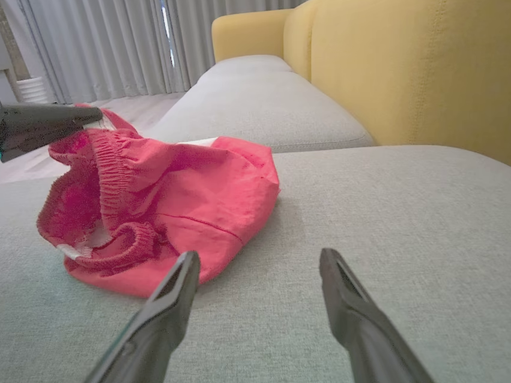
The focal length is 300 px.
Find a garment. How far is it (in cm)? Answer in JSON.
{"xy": [151, 200], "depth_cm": 24.5}
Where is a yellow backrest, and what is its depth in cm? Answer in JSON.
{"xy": [445, 68], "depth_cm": 50.2}
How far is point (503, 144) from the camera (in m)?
0.562
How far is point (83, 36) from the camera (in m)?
3.121
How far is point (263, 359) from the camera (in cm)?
17.9
